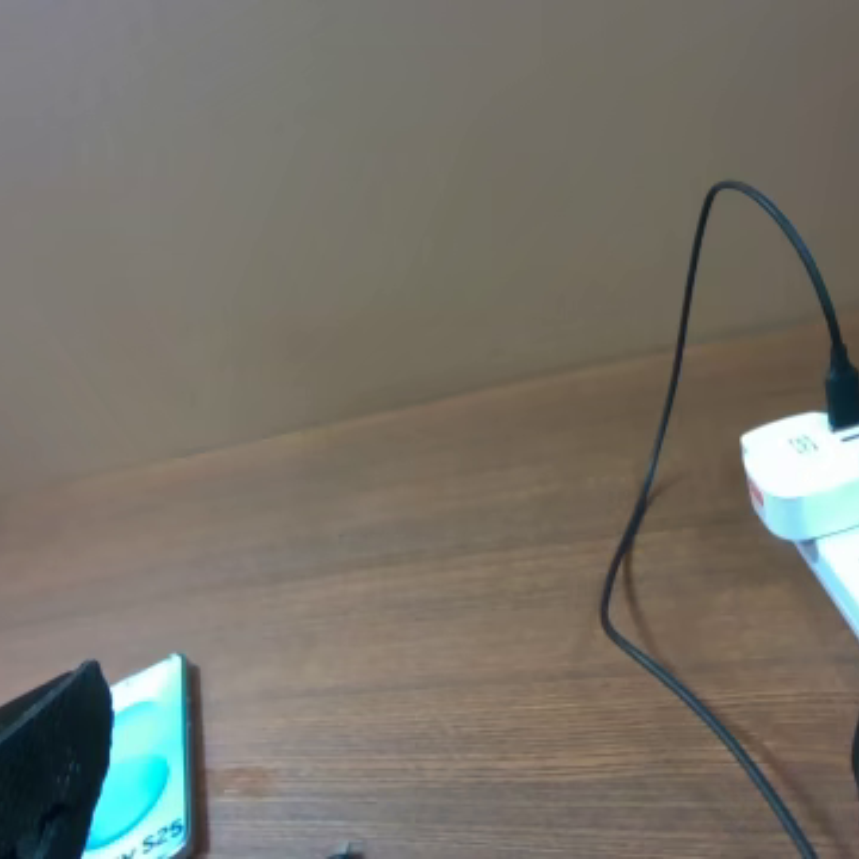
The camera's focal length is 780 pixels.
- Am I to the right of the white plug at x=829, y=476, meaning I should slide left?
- No.
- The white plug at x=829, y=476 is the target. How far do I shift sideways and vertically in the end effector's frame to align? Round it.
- Right: 14 centimetres; down: 8 centimetres.
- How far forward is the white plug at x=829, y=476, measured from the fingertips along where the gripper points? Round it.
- 21 centimetres.
